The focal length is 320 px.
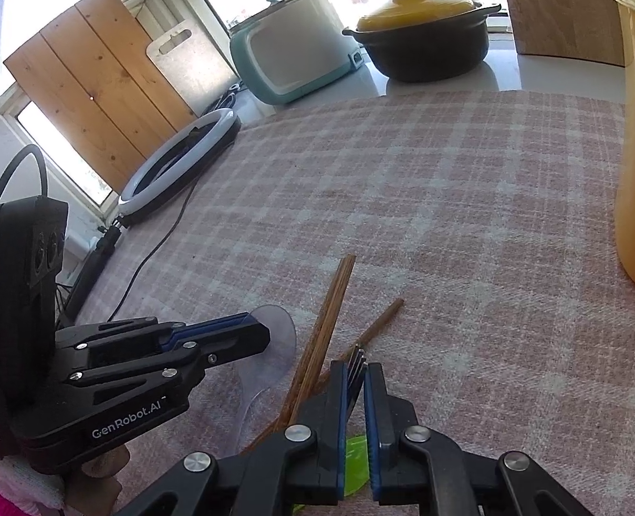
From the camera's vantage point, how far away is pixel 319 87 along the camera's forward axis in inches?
17.19

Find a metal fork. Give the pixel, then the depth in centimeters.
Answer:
[358, 357], 12.7 centimeters

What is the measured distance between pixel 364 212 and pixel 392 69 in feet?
0.722

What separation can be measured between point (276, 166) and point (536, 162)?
0.246 m

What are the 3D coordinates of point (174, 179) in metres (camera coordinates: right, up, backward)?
(-0.196, 0.109, -0.405)

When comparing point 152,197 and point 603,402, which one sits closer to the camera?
point 603,402

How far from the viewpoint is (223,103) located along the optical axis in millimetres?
629

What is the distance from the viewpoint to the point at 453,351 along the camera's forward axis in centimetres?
13.9

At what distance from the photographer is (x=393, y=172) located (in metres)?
0.238

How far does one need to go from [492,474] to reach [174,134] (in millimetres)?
730

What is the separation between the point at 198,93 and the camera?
0.632m

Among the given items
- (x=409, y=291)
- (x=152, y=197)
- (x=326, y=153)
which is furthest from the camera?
(x=152, y=197)

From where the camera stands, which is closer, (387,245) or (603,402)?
(603,402)

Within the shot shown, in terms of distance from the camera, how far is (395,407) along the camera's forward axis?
3.49 inches

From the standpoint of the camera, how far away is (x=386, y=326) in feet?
0.541

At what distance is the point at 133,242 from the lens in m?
0.421

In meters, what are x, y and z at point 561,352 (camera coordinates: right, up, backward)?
(0.110, -0.041, -0.111)

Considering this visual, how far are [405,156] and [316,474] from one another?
0.766 ft
